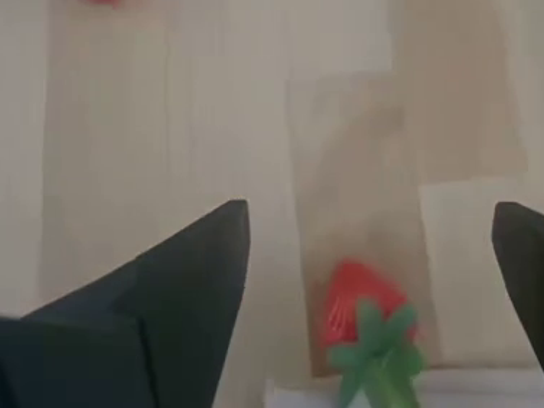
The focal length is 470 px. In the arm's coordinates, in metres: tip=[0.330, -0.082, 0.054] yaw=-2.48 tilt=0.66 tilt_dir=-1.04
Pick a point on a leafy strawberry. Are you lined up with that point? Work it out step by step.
Leafy strawberry: at (357, 315)
Where the gripper would land if it went straight down: (331, 252)
Error right in the picture ≈ 0.008 m
Error up in the picture ≈ -0.021 m
Picture right, in the arm's axes = (cos(yaw), sin(yaw)) = (cos(-2.48), sin(-2.48)) = (-0.789, -0.614)
Picture up, in the arm's axes = (-sin(yaw), cos(yaw)) = (0.614, -0.789)
Move = error right * picture right + error up * picture up = 0.008 * (-0.789, -0.614) + (-0.021) * (0.614, -0.789) = (-0.019, 0.012) m
New position = tip + move = (0.330, -0.082) + (-0.019, 0.012) = (0.311, -0.070) m
Distance to move = sqrt((-0.019)^2 + 0.012^2) = 0.022 m
Lined up (within 0.02 m)? 0.022 >= 0.02, so no
